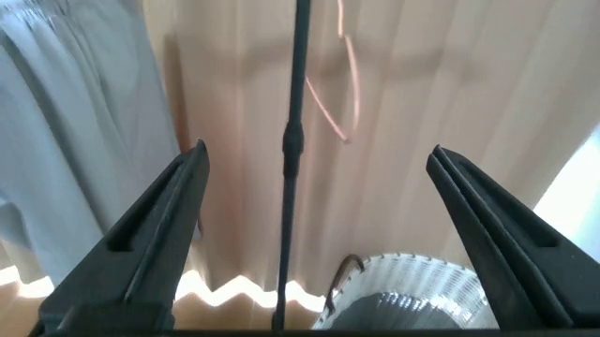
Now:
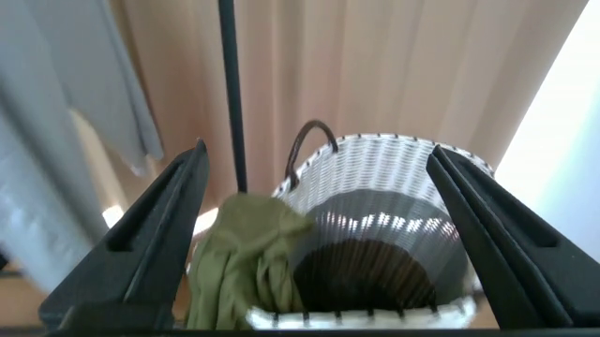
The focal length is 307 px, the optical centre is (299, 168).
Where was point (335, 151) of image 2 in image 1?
[362, 271]
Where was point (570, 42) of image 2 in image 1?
[554, 187]
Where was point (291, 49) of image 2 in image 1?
[326, 169]
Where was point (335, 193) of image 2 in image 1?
[358, 297]
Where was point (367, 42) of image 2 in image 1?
[389, 166]
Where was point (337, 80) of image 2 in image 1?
[362, 191]
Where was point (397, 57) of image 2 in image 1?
[413, 176]
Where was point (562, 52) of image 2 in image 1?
[549, 193]
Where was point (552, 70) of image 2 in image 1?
[541, 204]
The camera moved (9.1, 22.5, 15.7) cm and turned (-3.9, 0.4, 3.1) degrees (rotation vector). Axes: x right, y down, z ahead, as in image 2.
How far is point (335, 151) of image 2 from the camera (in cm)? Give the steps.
Same point in image 1: (362, 271)
Lens distortion: small
With the camera's turn undone = (362, 271) rotated by (3.9, -0.4, -3.1) degrees = (363, 245)
Disparity in y = 245 - 151 = 94 px
Pixels from centre = 245 - 168 = 77 px
Depth = (focal length · move down - pixels from centre · move ahead) / disparity = (307 · 22.5 - 77 · 15.7) / 94 = (6907.5 - 1208.9) / 94 = 5698.6 / 94 = 60.6 cm
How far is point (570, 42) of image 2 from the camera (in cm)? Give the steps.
Same point in image 1: (554, 187)
Lens distortion: small
With the camera's turn undone = (554, 187) rotated by (3.9, -0.4, -3.1) degrees = (550, 152)
Disparity in y = 152 - 42 = 110 px
Pixels from centre = 152 - 168 = -16 px
Depth = (focal length · move down - pixels from centre · move ahead) / disparity = (307 · 22.5 - (-16) · 15.7) / 110 = (6907.5 - (-251.2)) / 110 = 7158.7 / 110 = 65.1 cm
